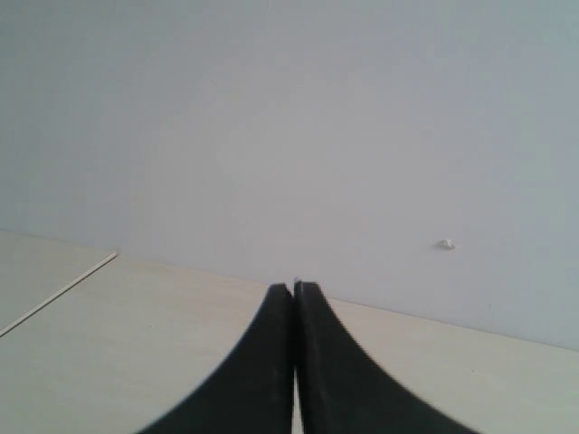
Please identify which of the spot at x=317, y=355 and the spot at x=120, y=302 is nearest the camera. The spot at x=317, y=355.
How far do you reckon the spot at x=317, y=355 is from the spot at x=363, y=270? 64.3 centimeters.
What is the range offset of the spot at x=363, y=270 behind the spot at x=500, y=135? 10.2 centimeters.
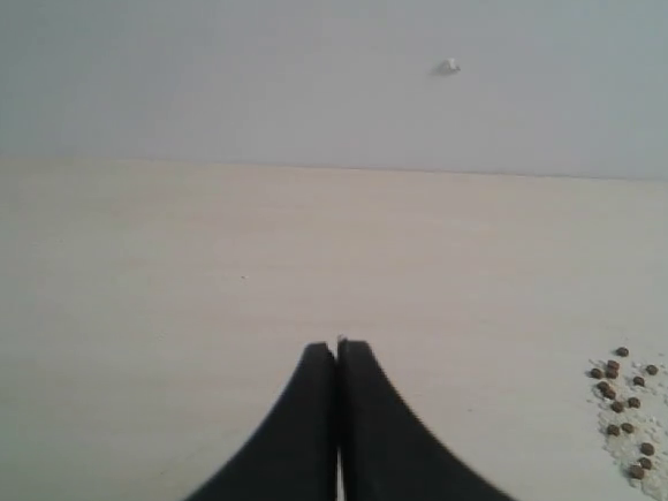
Please identify which of the spot at x=31, y=196 and the spot at x=525, y=485 is nearest the camera. The spot at x=525, y=485.
How far do you reckon the spot at x=243, y=458 is from the spot at x=462, y=453? 30.8 centimeters.
What is the range offset of the spot at x=137, y=242 behind the spot at x=173, y=448? 18.7 centimeters.
